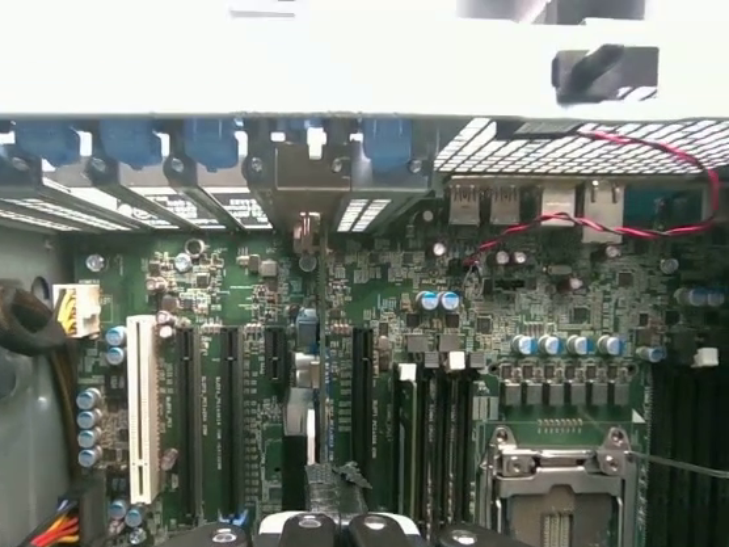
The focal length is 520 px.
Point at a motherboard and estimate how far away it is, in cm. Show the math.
Position in the image: (471, 383)
Edges: (81, 368), (653, 395)
Size in pixels = √((653 - 81)² + (395 - 368)²) = 573 px
True size ≈ 27.4 cm
Depth = focal length × true size / size in pixels = 520 × 27.4 / 573 = 24.9 cm
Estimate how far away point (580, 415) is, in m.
0.24
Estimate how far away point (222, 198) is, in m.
0.16
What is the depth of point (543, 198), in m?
0.21
